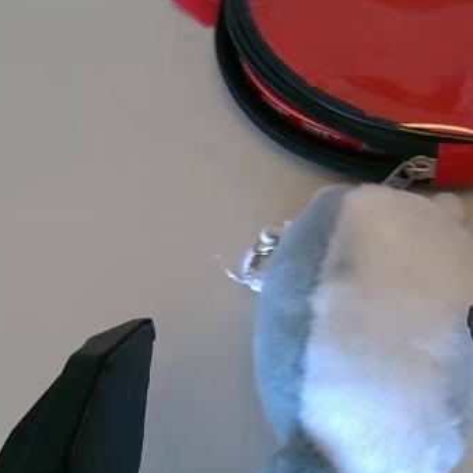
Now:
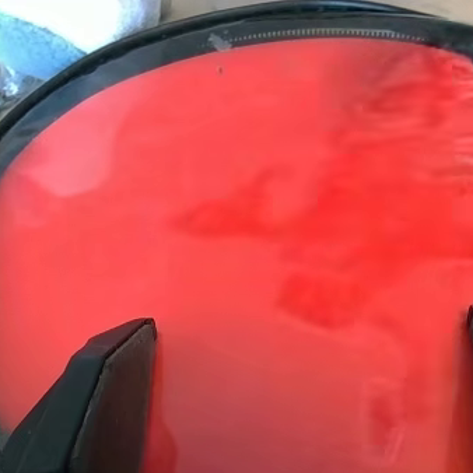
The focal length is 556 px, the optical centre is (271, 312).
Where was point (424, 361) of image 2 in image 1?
out of view
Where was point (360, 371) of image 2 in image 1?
[452, 119]
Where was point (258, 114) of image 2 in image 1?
out of view
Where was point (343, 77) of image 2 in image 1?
out of view
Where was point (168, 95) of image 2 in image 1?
out of view
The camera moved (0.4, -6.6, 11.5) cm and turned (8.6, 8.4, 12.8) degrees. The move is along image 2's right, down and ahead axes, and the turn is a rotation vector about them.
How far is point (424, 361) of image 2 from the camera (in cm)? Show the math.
Match in image 1: out of view, so can't triangulate
Depth ≈ 12.2 cm
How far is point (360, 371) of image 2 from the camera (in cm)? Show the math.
Match in image 1: (452, 119)
Lens distortion: small
With the camera's turn undone = (452, 119) rotated by (-8.6, -8.4, -12.8) degrees = (326, 189)
Parallax in y = 189 - 371 = -182 px
Pixels from centre = 189 - 312 = -123 px
Depth = (focal length * move down - pixels from centre * move ahead) / parallax = (556 * (-6.6) - (-123) * 11.5) / (-182) = (-3669.6 - (-1414.5)) / (-182) = -2255.1 / (-182) = 12.4 cm
